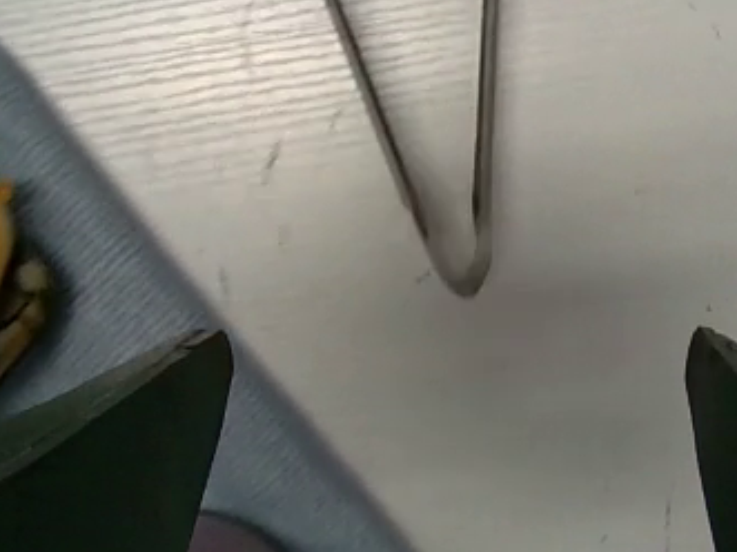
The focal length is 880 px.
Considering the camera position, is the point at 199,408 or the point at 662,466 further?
the point at 662,466

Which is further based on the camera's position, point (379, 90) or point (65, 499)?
point (379, 90)

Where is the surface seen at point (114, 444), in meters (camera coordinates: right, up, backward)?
(-0.031, -0.021, -0.113)

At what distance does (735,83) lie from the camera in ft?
0.873

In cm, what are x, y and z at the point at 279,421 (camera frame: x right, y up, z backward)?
(-2.8, -4.7, -29.0)

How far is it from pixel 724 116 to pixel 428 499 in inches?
6.34

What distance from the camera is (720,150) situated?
26.9cm

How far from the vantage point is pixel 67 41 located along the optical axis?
0.275 meters

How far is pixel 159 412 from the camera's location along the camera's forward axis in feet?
0.415

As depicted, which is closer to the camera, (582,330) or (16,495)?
(16,495)

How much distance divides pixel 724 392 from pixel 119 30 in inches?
8.58

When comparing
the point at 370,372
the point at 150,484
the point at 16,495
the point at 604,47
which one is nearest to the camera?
the point at 16,495

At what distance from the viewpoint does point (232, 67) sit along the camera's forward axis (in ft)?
0.900

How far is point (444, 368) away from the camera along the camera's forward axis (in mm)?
289

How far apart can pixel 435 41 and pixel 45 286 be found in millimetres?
136

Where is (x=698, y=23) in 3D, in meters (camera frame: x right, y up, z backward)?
(0.104, 0.081, -0.264)

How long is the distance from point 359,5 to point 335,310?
0.096m

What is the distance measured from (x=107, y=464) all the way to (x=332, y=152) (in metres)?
0.179

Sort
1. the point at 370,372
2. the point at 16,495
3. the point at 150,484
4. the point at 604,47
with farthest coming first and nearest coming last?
the point at 370,372 → the point at 604,47 → the point at 150,484 → the point at 16,495

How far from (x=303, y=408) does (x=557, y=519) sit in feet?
0.313

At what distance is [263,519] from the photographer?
29.2 centimetres

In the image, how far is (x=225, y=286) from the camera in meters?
0.287

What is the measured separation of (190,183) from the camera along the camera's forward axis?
28.2 centimetres
